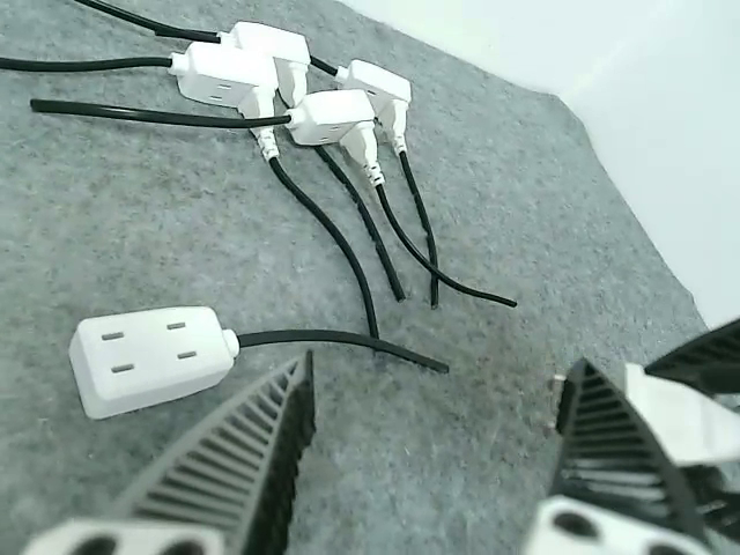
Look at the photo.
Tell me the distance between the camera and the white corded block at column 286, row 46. ~323 mm
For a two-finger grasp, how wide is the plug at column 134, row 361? ~33 mm
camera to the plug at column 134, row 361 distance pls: ~177 mm
